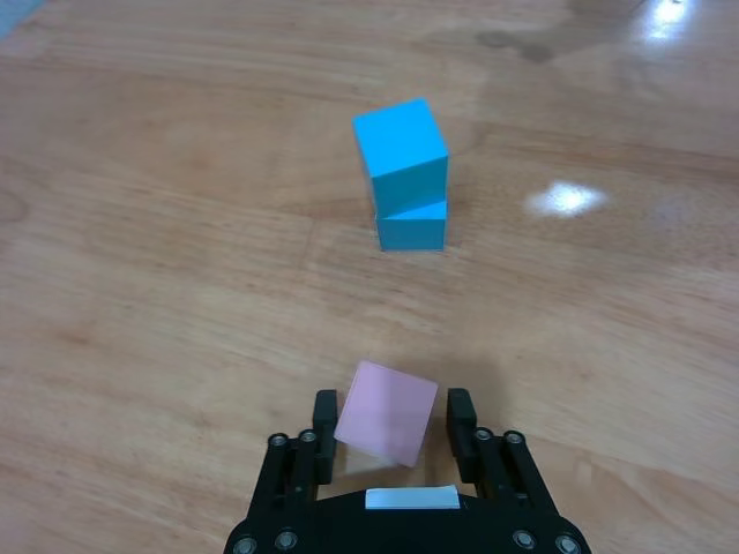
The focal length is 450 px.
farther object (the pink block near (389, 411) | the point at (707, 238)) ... The point at (707, 238).
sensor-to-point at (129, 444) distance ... 0.201 m.
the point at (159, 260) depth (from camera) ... 0.234 m.
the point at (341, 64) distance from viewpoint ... 0.270 m.
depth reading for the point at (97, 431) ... 0.205 m.
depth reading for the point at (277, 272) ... 0.223 m.
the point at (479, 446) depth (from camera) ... 0.142 m.
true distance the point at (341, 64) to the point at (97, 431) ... 0.235 m.
